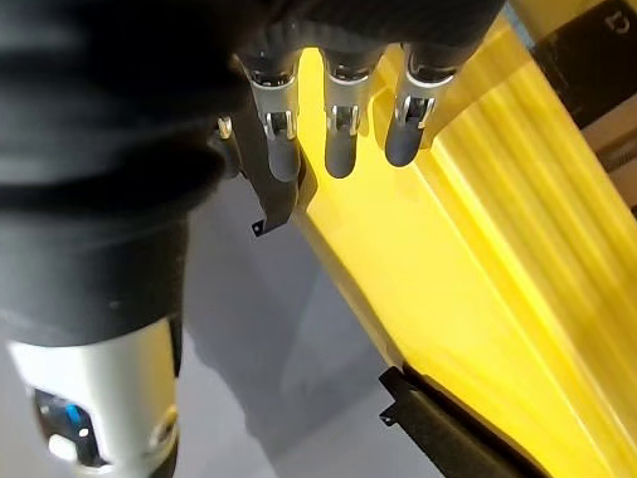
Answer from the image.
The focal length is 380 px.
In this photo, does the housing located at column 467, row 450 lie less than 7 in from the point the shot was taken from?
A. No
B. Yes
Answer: A
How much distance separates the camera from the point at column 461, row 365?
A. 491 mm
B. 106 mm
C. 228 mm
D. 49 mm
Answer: C
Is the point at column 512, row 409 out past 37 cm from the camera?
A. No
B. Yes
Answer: A
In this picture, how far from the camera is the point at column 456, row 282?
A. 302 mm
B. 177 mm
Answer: B
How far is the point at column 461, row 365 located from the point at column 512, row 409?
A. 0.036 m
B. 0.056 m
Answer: A
